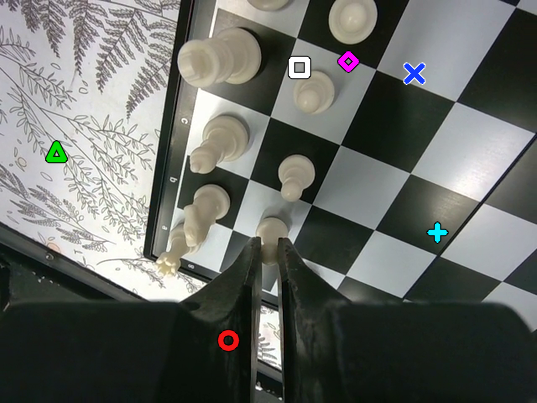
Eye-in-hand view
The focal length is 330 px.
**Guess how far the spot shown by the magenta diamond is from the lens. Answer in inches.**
roughly 4.8 inches

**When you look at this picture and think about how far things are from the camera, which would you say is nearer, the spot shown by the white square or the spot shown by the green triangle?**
the spot shown by the white square

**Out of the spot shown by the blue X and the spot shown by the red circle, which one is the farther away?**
the spot shown by the blue X

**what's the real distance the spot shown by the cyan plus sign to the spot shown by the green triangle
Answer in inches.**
roughly 8.3 inches

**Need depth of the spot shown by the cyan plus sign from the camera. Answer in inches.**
roughly 5.8 inches

